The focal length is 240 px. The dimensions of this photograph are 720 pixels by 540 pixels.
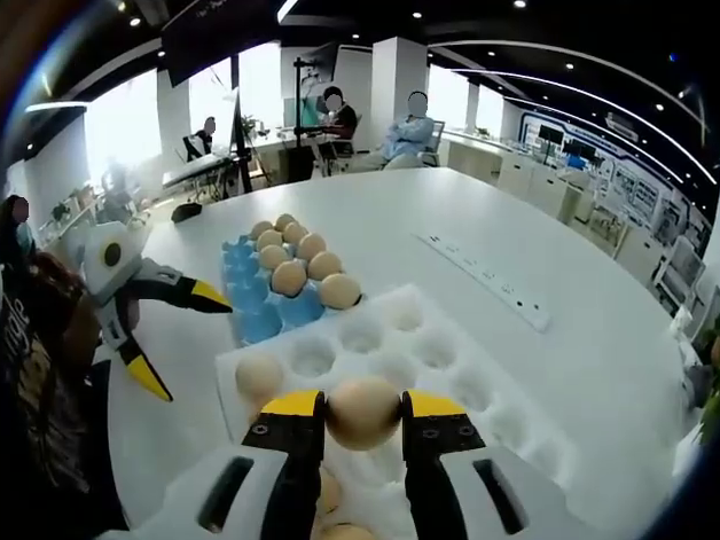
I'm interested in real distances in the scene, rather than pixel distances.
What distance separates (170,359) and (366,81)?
17.520ft

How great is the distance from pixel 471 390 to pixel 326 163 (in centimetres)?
240.6

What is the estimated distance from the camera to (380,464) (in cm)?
13.2

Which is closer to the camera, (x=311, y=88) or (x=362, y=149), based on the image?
(x=311, y=88)

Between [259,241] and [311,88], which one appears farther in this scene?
[311,88]

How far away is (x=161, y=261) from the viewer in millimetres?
383

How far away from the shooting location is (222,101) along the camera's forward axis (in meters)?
0.663

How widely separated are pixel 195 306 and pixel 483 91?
754.1cm

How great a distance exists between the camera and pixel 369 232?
467 mm

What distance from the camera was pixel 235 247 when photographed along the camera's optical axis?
36.8 cm

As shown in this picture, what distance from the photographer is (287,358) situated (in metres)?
0.204

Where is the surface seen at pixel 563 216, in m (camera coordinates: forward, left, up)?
(1.840, -2.148, 0.599)

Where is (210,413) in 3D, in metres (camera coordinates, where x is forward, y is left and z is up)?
(0.174, 0.149, -0.140)

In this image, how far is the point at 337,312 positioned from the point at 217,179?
247.0 centimetres

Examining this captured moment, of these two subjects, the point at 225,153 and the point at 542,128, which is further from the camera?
the point at 542,128

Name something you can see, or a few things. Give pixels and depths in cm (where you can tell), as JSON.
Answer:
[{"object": "white table", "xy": [588, 282]}, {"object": "white power strip", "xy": [485, 282], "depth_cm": 35.1}]

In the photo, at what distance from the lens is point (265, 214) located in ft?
1.751

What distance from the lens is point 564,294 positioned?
1.078 ft
